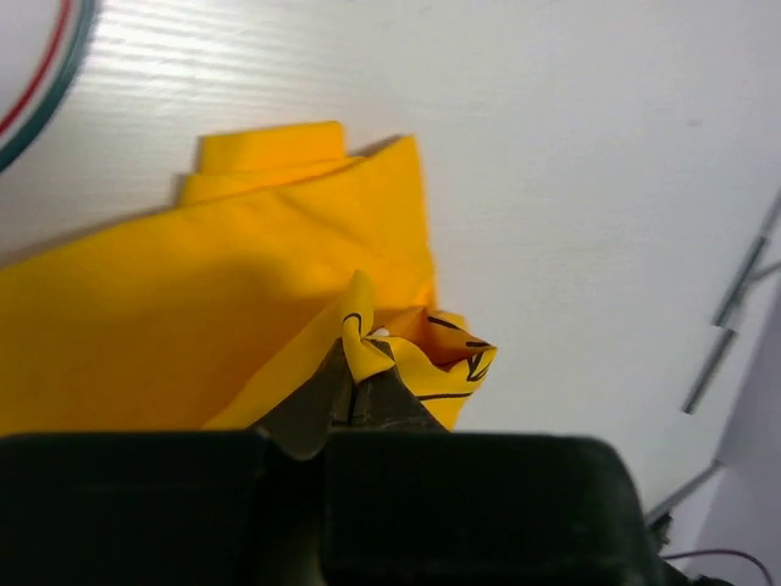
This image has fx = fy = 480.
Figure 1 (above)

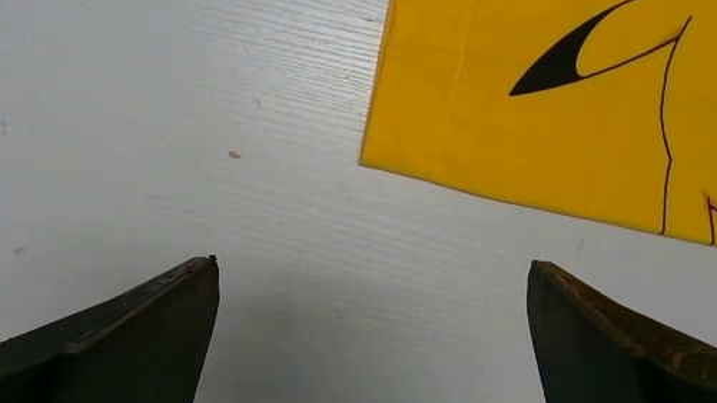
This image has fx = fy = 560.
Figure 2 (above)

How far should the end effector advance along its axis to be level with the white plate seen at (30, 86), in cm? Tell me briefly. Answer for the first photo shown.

5.4 cm ahead.

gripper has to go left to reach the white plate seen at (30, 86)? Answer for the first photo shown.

Yep.

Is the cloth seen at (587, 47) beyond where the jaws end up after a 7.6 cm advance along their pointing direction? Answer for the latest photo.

Yep.

